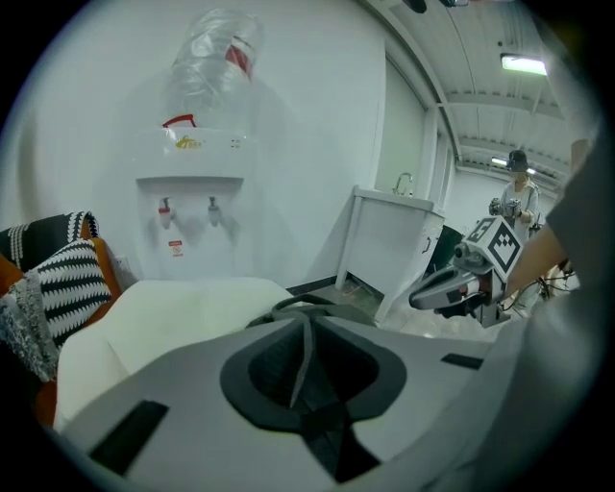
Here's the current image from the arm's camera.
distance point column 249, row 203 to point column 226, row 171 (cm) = 9
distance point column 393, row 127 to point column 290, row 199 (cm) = 149
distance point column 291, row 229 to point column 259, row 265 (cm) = 27
